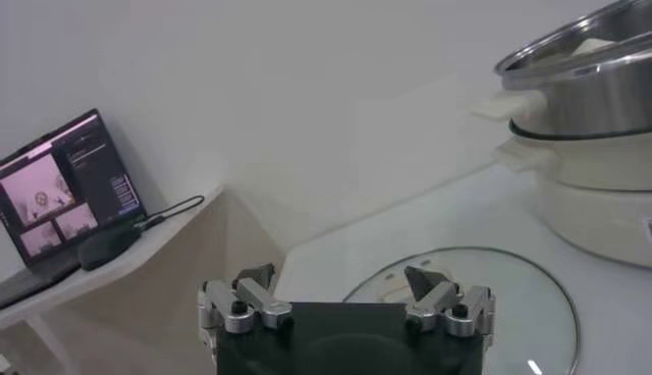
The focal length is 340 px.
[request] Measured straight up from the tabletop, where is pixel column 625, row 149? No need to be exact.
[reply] Its height is 13 centimetres.
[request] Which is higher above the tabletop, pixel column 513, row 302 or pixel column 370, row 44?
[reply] Pixel column 370, row 44 is higher.
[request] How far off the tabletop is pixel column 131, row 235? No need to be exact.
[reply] Its height is 23 centimetres.
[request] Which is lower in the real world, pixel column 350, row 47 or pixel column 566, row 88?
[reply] Pixel column 566, row 88 is lower.
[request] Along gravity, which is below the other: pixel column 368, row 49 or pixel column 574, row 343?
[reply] It's pixel column 574, row 343.
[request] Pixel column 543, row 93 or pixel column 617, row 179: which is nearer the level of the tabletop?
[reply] Pixel column 617, row 179 is lower.
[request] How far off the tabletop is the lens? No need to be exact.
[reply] It's 29 centimetres up.
